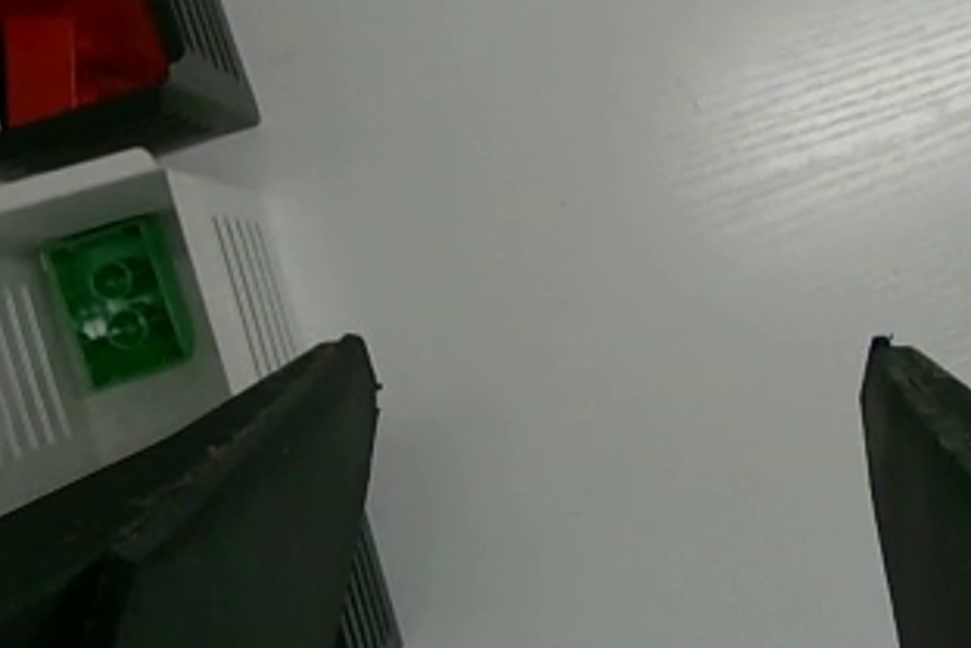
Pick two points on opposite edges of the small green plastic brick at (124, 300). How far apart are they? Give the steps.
True size ≈ 3.4 cm
Edges: (67, 318), (175, 286)
Apparent size = √((175 − 67)² + (318 − 286)²) = 113 px
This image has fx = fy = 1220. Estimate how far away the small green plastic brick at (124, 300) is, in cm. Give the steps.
Depth = focal length × true size ÷ apparent size = 1220 × 3.4 ÷ 113 = 36.7 cm
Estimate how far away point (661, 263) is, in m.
0.423
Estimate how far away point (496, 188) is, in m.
0.418
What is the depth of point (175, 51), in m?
0.308
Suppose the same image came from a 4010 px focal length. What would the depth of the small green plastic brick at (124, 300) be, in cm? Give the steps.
Depth = focal length × true size ÷ apparent size = 4010 × 3.4 ÷ 113 = 120.7 cm
